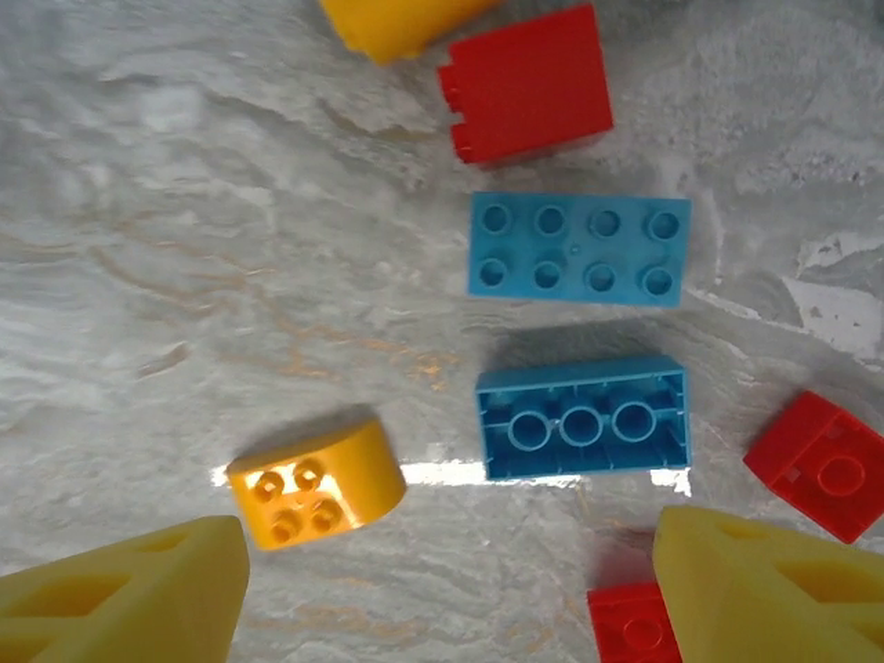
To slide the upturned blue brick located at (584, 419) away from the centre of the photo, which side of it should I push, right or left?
left
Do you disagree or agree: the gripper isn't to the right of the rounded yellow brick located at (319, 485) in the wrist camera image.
disagree
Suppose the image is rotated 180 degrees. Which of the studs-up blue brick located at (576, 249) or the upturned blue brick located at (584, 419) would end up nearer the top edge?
the upturned blue brick
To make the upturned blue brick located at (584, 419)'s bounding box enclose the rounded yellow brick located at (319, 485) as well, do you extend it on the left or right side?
left
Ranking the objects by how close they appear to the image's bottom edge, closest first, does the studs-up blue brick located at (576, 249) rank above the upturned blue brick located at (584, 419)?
no
